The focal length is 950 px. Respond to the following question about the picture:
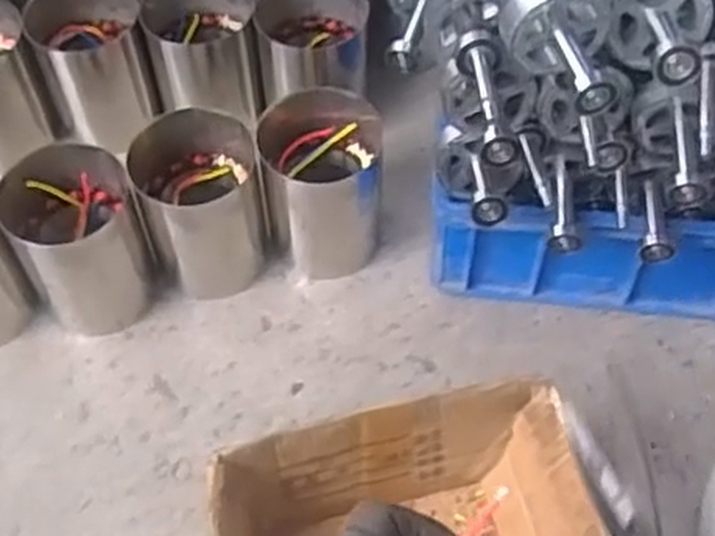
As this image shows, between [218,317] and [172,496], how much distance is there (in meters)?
0.188

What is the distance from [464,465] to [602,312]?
24.3cm

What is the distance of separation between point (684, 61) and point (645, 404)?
369mm

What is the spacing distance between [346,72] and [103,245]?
0.327 metres

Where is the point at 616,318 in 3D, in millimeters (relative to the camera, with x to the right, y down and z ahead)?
(261, 51, 962)

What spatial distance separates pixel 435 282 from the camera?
3.247ft

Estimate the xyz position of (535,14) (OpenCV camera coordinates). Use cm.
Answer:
(12.8, -18.2, 68.6)

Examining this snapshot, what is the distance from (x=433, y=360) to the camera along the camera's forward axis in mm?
941

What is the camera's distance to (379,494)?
81.6 cm

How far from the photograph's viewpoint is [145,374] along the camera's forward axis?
3.051 feet

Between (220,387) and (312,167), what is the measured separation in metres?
0.241

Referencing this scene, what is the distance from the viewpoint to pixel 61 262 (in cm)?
88.2

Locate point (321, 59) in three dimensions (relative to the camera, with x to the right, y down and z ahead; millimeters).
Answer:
(-38, -222, 1014)

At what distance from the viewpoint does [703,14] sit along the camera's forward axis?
27.73 inches

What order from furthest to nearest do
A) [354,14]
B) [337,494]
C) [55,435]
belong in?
1. [354,14]
2. [55,435]
3. [337,494]

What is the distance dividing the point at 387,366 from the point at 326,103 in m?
0.262

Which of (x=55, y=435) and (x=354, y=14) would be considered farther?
(x=354, y=14)

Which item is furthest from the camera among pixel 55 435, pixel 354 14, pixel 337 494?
pixel 354 14

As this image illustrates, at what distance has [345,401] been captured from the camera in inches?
36.36

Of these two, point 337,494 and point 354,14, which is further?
point 354,14

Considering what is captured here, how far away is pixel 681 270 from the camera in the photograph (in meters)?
0.928

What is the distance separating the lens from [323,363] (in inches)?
37.12
